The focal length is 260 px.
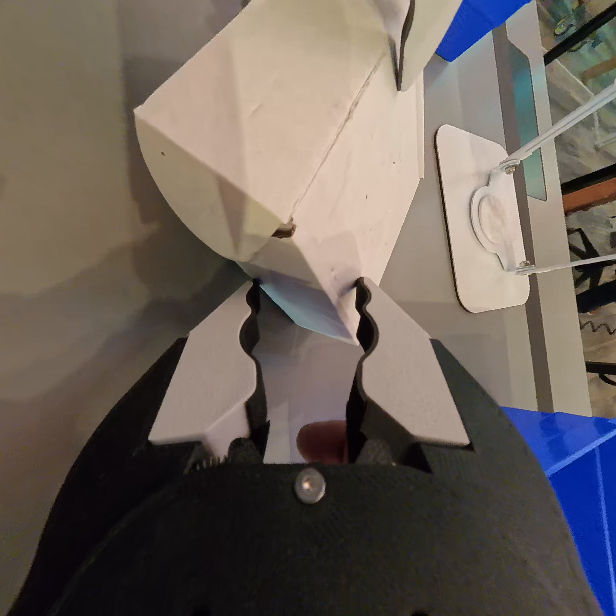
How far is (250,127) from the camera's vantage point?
3.39 inches

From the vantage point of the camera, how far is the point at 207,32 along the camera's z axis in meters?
0.185

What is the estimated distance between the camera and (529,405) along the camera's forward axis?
1.145 ft

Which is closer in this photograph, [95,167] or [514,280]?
[95,167]

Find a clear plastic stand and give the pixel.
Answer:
[493, 213]

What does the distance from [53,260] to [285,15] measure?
0.156 m

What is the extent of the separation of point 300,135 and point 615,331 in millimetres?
3992

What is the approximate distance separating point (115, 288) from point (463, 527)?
178mm

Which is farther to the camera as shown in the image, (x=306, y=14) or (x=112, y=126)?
(x=112, y=126)

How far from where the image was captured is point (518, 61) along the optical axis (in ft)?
1.398

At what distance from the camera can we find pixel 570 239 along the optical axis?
217.1cm

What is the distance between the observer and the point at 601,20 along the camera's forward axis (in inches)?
43.12

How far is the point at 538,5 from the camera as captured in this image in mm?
2388

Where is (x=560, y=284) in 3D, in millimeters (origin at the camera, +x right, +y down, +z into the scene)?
(421, -39, 431)

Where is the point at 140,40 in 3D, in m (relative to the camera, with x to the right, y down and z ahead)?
(-0.106, -0.170, 0.164)

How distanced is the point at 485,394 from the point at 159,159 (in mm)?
123

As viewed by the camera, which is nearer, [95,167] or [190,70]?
[190,70]

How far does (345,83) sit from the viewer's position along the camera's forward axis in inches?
4.15
